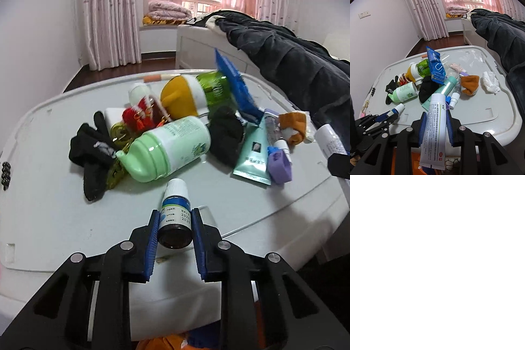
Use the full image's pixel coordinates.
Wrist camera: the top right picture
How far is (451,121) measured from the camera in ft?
0.292

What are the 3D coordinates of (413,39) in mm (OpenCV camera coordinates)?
(-482, -962, 1415)

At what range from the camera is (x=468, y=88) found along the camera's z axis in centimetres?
18.1

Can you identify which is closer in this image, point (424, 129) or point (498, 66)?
point (424, 129)

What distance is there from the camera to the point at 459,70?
0.279 m

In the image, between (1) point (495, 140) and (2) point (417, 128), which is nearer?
(1) point (495, 140)

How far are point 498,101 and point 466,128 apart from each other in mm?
165

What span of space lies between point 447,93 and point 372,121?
0.730ft

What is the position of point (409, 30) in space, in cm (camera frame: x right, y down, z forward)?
(-52.8, -111.6, 127.2)

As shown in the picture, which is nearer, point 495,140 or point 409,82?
point 495,140

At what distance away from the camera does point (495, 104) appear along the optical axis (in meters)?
0.170

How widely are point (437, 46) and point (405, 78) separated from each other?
136.2 centimetres

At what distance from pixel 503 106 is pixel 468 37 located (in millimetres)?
1036

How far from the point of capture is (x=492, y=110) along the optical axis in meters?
0.164

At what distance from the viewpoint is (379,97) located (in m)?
0.311

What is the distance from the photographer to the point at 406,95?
0.226m

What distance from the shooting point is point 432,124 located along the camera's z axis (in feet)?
0.332
